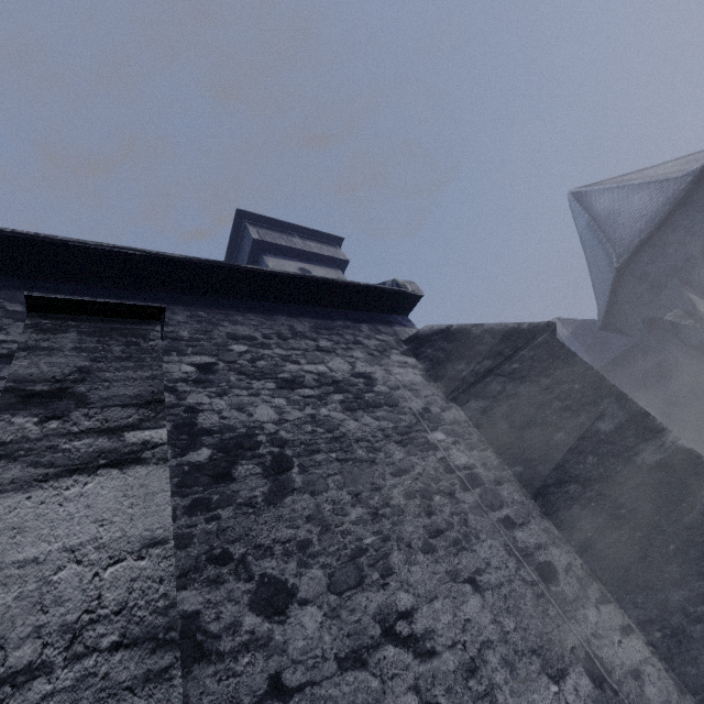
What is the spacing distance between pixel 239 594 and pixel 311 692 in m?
0.67

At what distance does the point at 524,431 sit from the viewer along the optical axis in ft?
14.1

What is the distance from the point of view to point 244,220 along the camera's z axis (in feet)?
40.8

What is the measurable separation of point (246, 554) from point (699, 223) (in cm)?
1242

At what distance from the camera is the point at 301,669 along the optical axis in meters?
2.05

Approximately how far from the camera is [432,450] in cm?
397

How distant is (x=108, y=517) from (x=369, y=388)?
3289 mm

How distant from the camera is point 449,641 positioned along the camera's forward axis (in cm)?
248

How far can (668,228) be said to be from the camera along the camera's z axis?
9383 mm

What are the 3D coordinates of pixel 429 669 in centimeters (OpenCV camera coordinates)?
(51, 207, 230)

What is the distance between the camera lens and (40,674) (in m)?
0.98

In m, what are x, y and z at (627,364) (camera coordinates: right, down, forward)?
(11.21, 0.51, 14.32)

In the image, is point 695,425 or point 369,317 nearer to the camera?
point 369,317

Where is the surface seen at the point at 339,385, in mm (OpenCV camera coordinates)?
(-152, 404, 4234)

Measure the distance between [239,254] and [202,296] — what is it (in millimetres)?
8894

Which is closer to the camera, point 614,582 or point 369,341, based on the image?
point 614,582

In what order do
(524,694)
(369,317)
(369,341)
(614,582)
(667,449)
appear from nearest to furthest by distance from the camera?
(524,694) → (614,582) → (667,449) → (369,341) → (369,317)

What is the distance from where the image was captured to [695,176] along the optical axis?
8836 millimetres

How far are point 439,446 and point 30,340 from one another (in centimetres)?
368

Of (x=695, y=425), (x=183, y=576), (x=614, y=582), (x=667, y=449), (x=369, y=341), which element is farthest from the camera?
(x=695, y=425)

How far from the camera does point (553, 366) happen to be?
4438 mm

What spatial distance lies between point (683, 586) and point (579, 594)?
90 cm

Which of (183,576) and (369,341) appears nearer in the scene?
(183,576)
